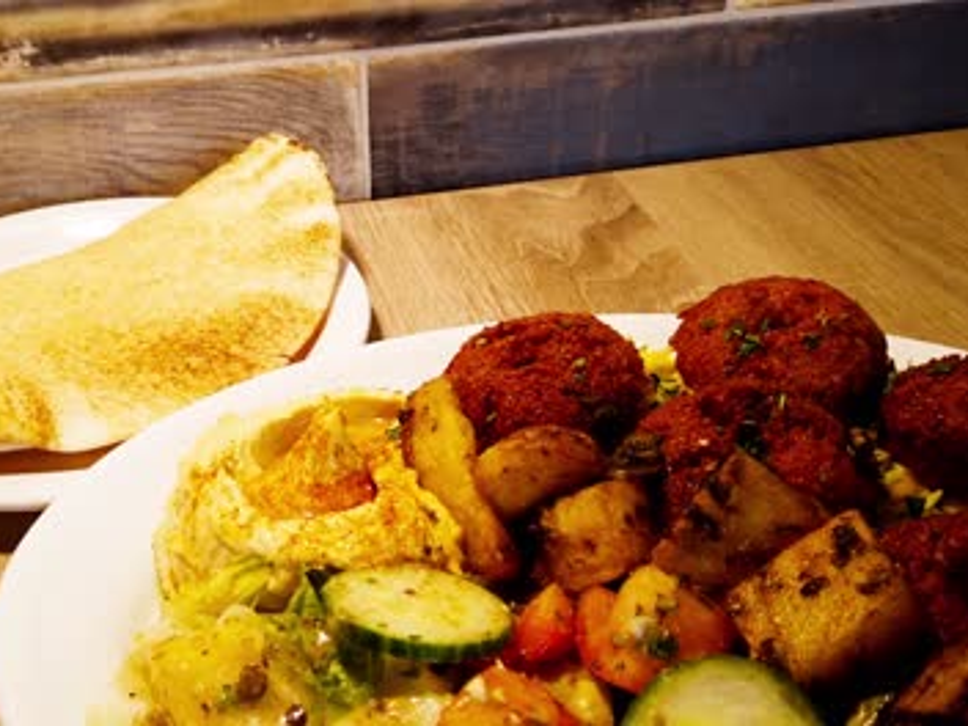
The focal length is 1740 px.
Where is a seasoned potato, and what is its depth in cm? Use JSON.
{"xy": [455, 477], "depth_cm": 39.2}
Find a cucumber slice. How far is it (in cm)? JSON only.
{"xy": [416, 614], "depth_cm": 36.5}
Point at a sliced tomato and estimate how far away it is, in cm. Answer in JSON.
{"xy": [647, 628], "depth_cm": 35.7}
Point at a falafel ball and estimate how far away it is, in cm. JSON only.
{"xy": [757, 435], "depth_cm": 37.8}
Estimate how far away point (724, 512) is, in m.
0.36
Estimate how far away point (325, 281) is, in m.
0.54
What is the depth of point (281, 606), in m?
0.39
